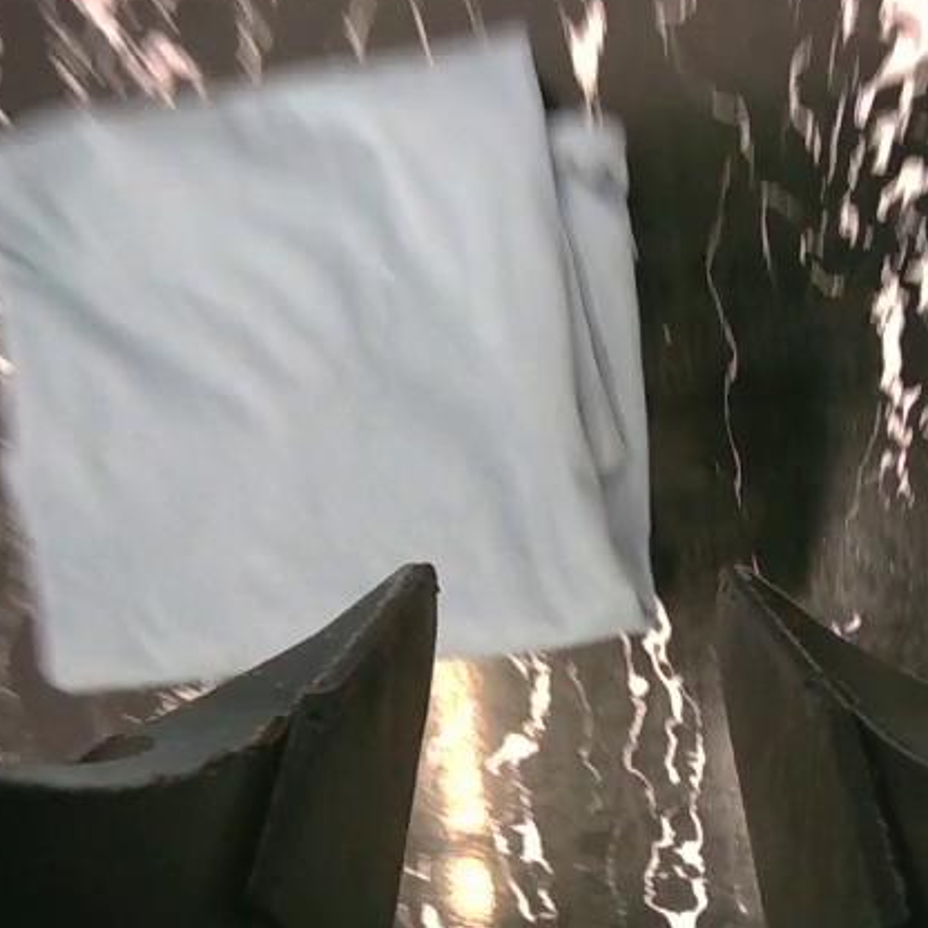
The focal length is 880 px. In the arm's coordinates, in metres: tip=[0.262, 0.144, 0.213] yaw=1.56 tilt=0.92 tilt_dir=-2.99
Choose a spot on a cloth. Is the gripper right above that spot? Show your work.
Cloth: pixel (317, 308)
Going straight down, the gripper lands at: (687, 542)
Gap right in the picture ≈ -0.138 m
Gap up in the picture ≈ 0.093 m
Picture right, in the arm's axes = (cos(yaw), sin(yaw)) = (cos(1.56), sin(1.56)) = (0.011, 1.000)
Picture up, in the arm's axes = (-sin(yaw), cos(yaw)) = (-1.000, 0.011)
Move = gap right × picture right + gap up × picture up = -0.138 × (0.011, 1.000) + 0.093 × (-1.000, 0.011) = (-0.095, -0.137) m
Goal = tip + move = (0.262, 0.144) + (-0.095, -0.137) = (0.167, 0.007) m
Length of the move = √((-0.095)² + (-0.137)²) = 0.167 m
Lined up (within 0.02 m)? 0.167 ≥ 0.02, so no
